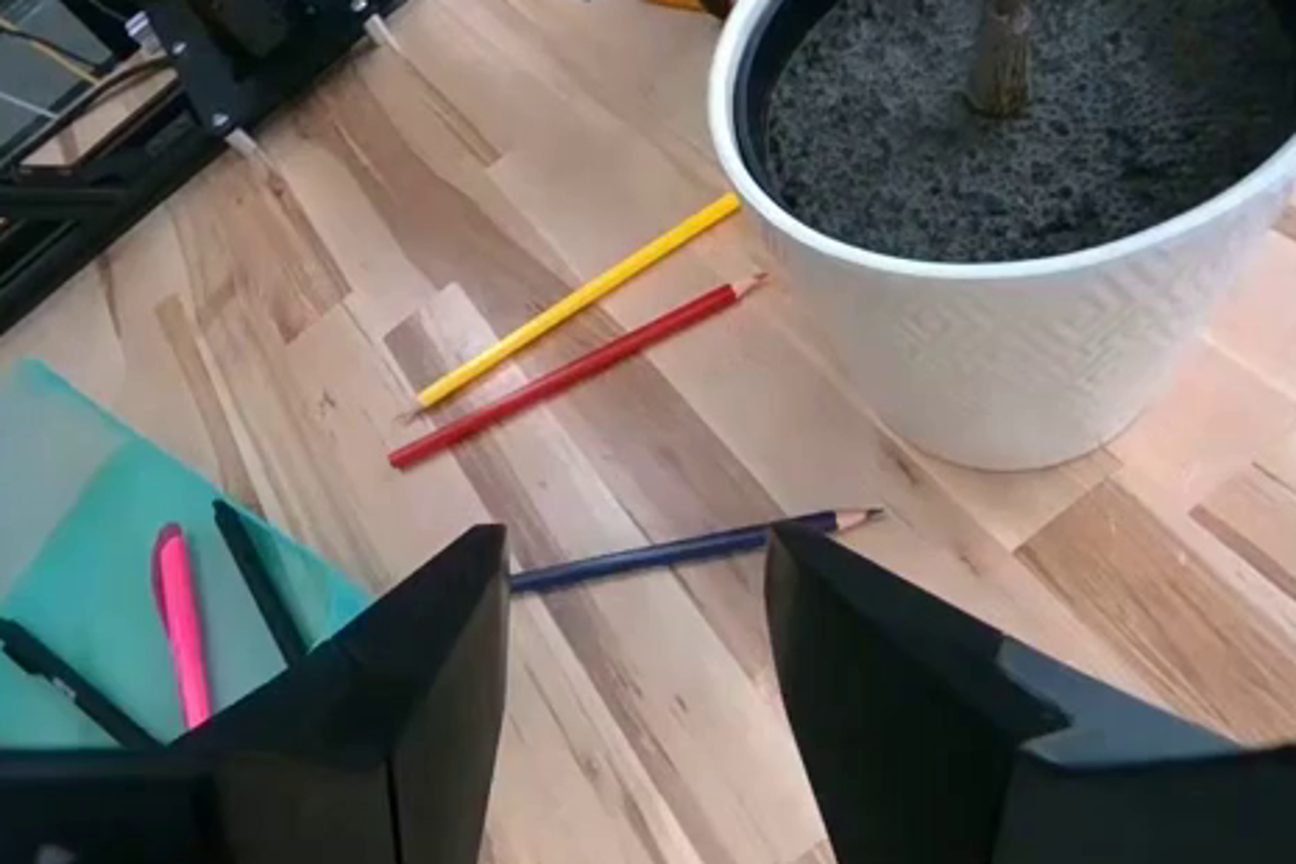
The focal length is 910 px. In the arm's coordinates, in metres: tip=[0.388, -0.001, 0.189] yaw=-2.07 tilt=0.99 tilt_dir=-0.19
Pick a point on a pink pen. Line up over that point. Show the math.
Pink pen: pixel (171, 569)
Spot straight below the gripper: (889, 798)
Error right in the image ≈ -0.282 m
Error up in the image ≈ 0.107 m
Image right, in the arm's axes = (cos(yaw), sin(yaw)) = (cos(-2.07), sin(-2.07)) = (-0.479, -0.878)
Image up, in the arm's axes = (-sin(yaw), cos(yaw)) = (0.878, -0.479)
Move = error right × image right + error up × image up = -0.282 × (-0.479, -0.878) + 0.107 × (0.878, -0.479) = (0.229, 0.196) m
Goal = tip + move = (0.388, -0.001) + (0.229, 0.196) = (0.617, 0.195) m
Distance to move = √(0.229² + 0.196²) = 0.301 m
Lined up before the move (within 0.02 m)? 0.301 ≥ 0.02, so no
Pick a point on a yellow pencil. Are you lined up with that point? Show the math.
Yellow pencil: pixel (687, 232)
Spot straight below the gripper: (889, 798)
Error right in the image ≈ -0.041 m
Error up in the image ≈ 0.223 m
Image right, in the arm's axes = (cos(yaw), sin(yaw)) = (cos(-2.07), sin(-2.07)) = (-0.479, -0.878)
Image up, in the arm's axes = (-sin(yaw), cos(yaw)) = (0.878, -0.479)
Move = error right × image right + error up × image up = -0.041 × (-0.479, -0.878) + 0.223 × (0.878, -0.479) = (0.215, -0.071) m
Goal = tip + move = (0.388, -0.001) + (0.215, -0.071) = (0.603, -0.072) m
Distance to move = √(0.215² + (-0.071)²) = 0.226 m
Lined up (within 0.02 m)? 0.226 ≥ 0.02, so no
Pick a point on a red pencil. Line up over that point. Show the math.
Red pencil: pixel (728, 294)
Spot straight below the gripper: (889, 798)
Error right in the image ≈ -0.026 m
Error up in the image ≈ 0.186 m
Image right, in the arm's axes = (cos(yaw), sin(yaw)) = (cos(-2.07), sin(-2.07)) = (-0.479, -0.878)
Image up, in the arm's axes = (-sin(yaw), cos(yaw)) = (0.878, -0.479)
Move = error right × image right + error up × image up = -0.026 × (-0.479, -0.878) + 0.186 × (0.878, -0.479) = (0.176, -0.066) m
Goal = tip + move = (0.388, -0.001) + (0.176, -0.066) = (0.564, -0.067) m
Distance to move = √(0.176² + (-0.066)²) = 0.188 m
Lined up before the move (within 0.02 m)? 0.188 ≥ 0.02, so no
